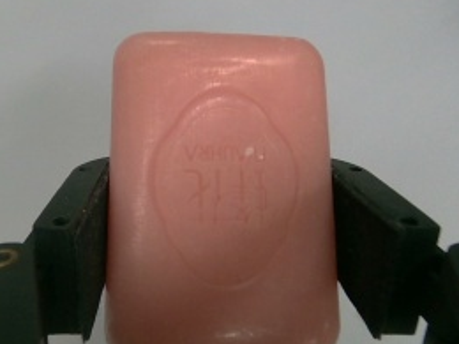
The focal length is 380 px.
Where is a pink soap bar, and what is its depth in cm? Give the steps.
Location: (223, 295)
Endpoints: (110, 197), (331, 197)
Span in pixels = 331 - 110 = 221 px
True span ~ 4.9 cm
Depth = focal length * true span / span in pixels = 380 * 4.9 / 221 = 8.4 cm
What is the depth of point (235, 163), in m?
0.083
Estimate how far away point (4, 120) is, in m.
0.166
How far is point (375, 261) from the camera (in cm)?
7.4
